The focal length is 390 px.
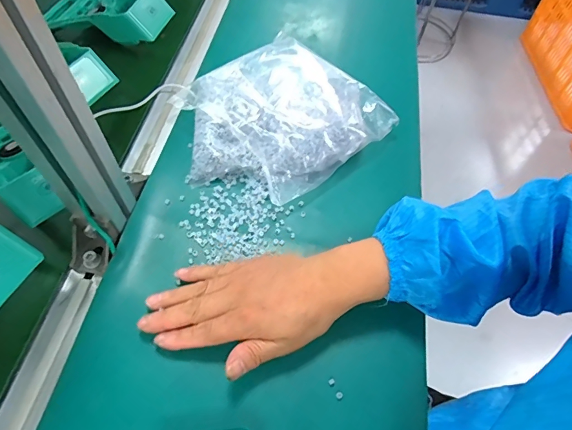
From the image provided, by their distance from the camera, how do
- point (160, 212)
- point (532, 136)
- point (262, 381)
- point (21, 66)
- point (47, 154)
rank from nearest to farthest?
point (21, 66) < point (47, 154) < point (262, 381) < point (160, 212) < point (532, 136)

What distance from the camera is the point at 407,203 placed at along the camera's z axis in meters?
0.348

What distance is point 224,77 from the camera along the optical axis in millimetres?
459

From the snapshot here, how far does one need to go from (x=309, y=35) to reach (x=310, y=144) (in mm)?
249

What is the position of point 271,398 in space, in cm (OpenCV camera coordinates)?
(-1.2, 14.9, 31.9)

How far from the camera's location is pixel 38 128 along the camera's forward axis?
267 mm

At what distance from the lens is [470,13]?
194.5cm

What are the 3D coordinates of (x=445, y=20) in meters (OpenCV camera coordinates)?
(0.783, -0.954, 1.920)

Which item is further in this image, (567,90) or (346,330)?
(567,90)

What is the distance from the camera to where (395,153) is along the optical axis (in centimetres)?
47.9

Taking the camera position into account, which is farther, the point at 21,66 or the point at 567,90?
the point at 567,90

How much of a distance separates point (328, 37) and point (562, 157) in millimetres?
1344

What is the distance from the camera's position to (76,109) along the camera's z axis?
0.925 feet

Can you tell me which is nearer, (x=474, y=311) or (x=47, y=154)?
(x=47, y=154)

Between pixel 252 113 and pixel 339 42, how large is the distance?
0.757ft

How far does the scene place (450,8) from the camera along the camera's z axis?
198.1cm

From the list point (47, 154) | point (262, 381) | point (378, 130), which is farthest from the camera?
point (378, 130)

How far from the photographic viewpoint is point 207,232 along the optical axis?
397mm

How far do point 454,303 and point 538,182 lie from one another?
12.7cm

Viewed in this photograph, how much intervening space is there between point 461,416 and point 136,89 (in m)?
0.526

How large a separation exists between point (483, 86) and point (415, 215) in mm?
1599

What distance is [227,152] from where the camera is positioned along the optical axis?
16.73 inches

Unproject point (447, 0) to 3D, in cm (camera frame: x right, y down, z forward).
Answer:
(83.4, -110.4, 202.1)
